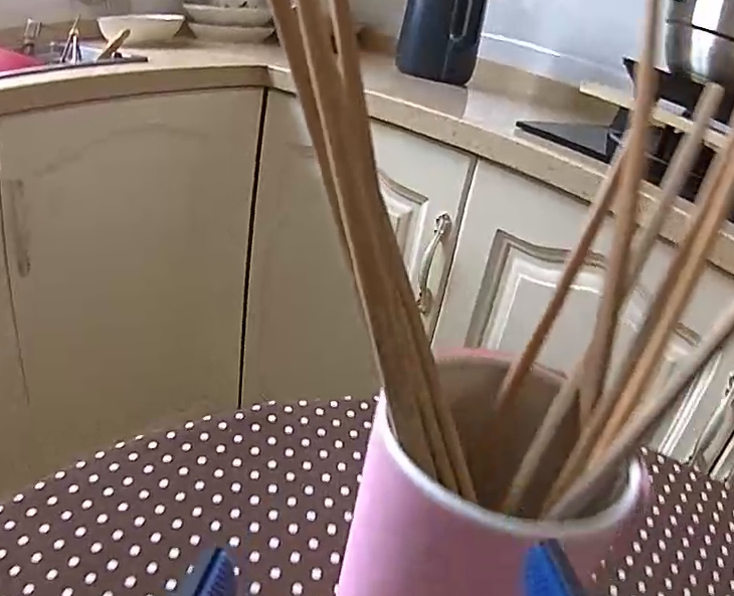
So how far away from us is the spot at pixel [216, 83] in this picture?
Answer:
89.0 centimeters.
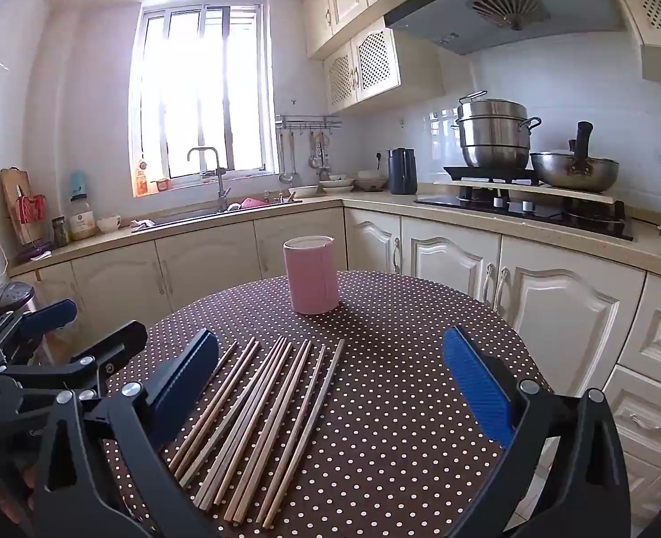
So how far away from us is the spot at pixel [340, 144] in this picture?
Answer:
180.7 centimeters.
